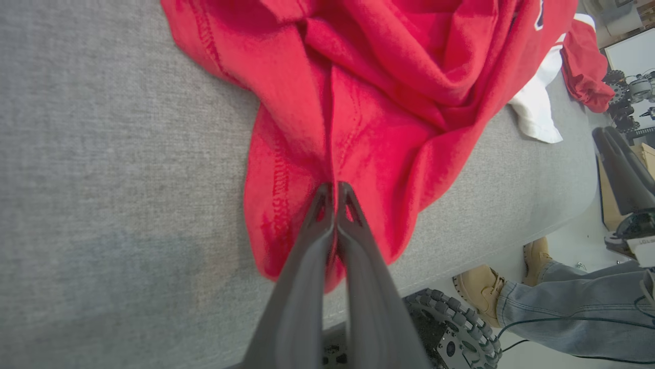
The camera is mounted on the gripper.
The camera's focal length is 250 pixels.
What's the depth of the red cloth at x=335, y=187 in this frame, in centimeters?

10.4

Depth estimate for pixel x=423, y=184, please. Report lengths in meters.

0.141

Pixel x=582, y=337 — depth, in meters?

0.509

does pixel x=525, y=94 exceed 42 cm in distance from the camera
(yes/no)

no

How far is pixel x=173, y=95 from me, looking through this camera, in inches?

3.8

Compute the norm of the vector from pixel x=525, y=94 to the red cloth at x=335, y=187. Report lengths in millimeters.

239

